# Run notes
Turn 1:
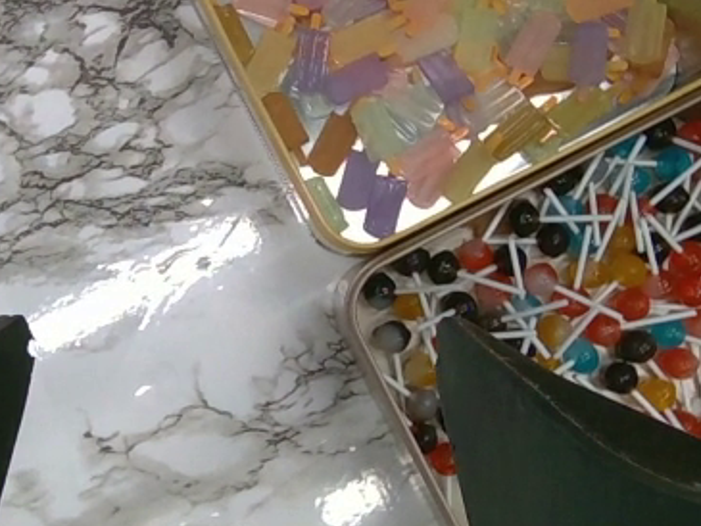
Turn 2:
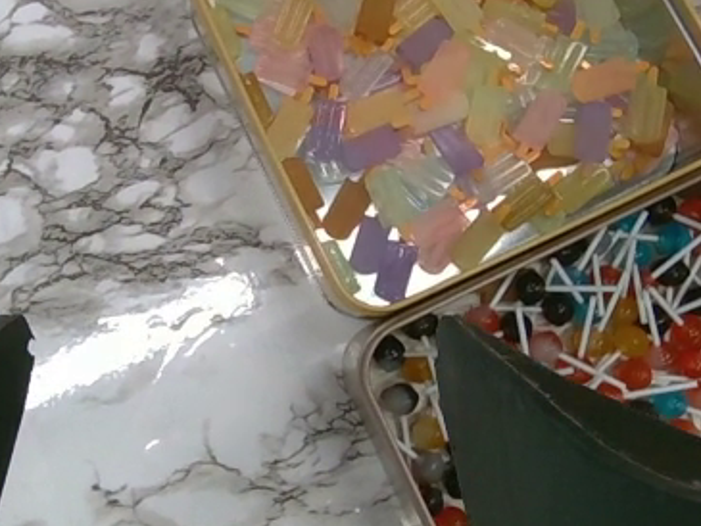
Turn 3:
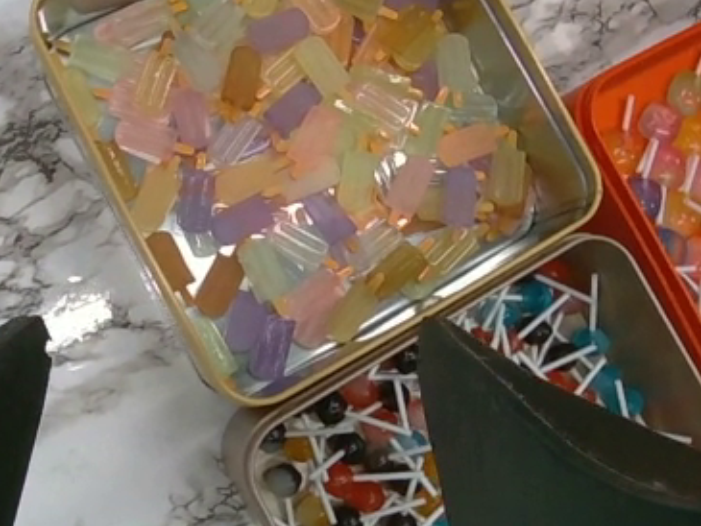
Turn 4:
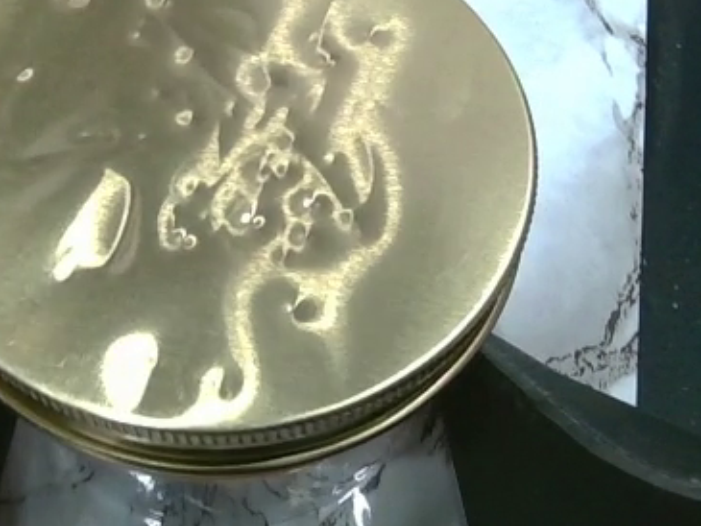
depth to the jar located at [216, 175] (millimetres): 89
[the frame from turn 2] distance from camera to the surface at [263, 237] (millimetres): 345
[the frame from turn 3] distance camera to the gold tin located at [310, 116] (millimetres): 335
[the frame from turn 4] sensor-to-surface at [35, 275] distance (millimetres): 81
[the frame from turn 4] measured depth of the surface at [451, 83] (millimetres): 99
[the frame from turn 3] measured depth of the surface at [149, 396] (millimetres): 315
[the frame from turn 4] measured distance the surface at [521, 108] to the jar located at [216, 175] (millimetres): 40
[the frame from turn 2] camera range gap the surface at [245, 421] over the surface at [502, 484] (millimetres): 222
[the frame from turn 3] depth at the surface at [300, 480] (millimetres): 319
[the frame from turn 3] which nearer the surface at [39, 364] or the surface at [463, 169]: surface at [39, 364]
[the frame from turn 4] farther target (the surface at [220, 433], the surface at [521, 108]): surface at [521, 108]
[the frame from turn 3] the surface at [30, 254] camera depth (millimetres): 307
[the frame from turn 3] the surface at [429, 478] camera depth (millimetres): 335
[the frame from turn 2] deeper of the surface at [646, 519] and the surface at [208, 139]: surface at [208, 139]
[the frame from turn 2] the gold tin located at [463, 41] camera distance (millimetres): 351
